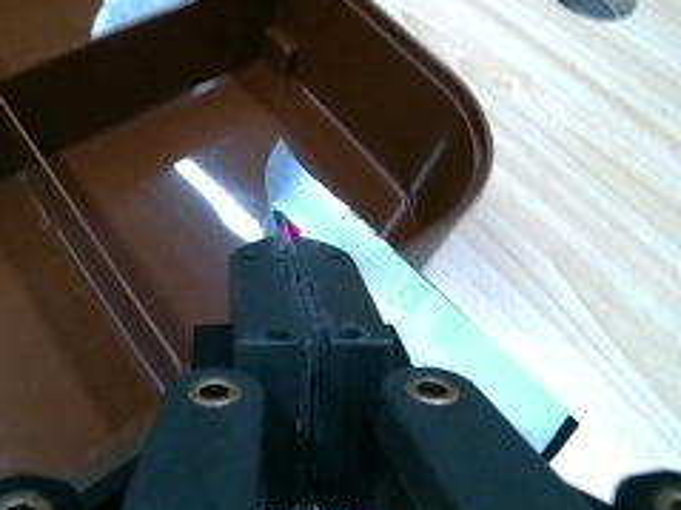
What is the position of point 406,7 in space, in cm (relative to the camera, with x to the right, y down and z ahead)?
(3.2, -12.6, 32.1)

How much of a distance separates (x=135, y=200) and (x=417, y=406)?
0.613 ft

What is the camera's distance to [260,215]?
0.24m

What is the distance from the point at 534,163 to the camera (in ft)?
0.94

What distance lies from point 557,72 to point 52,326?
260 mm

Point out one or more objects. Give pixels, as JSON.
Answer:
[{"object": "thin flat packet", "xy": [408, 311]}]

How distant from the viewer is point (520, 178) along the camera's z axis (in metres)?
0.28

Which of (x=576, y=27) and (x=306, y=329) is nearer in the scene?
(x=306, y=329)

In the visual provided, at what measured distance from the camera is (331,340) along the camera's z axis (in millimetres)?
80

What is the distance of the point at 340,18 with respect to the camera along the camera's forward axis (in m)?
0.23

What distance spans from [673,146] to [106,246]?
25.7 centimetres

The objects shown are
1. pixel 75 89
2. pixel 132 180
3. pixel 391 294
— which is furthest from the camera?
pixel 132 180

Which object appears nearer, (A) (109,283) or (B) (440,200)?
(A) (109,283)

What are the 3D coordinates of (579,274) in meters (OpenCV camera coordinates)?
(0.093, 0.008, 0.264)

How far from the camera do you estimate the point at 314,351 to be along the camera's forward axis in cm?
7.9

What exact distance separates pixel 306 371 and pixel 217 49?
0.20 m

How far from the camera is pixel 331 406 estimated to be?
0.08 meters

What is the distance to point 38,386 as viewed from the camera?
0.626ft
